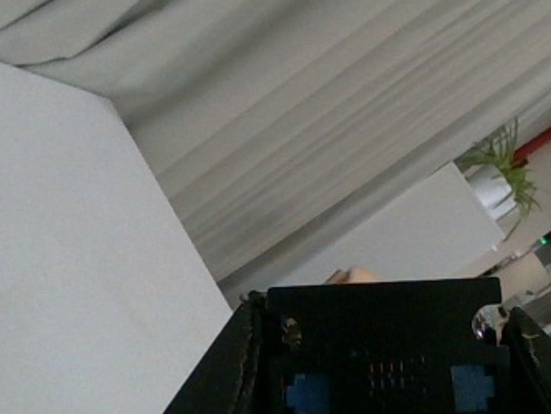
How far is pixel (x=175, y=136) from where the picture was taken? 1.062 m
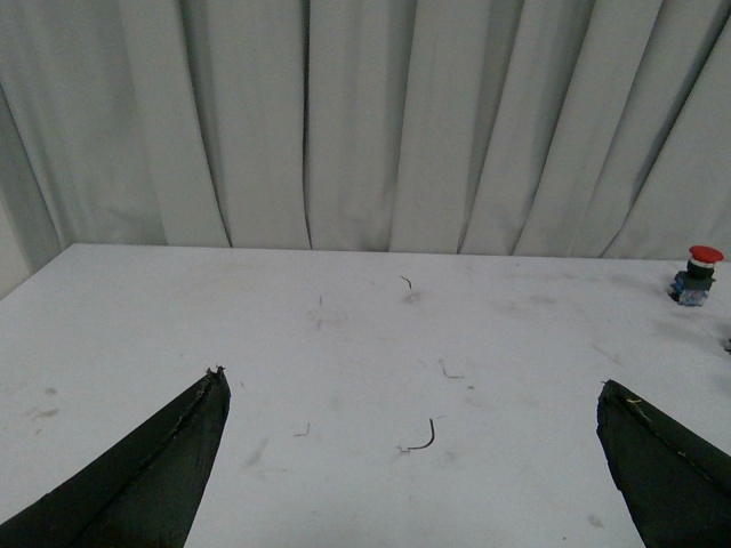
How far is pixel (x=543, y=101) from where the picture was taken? 0.568 m
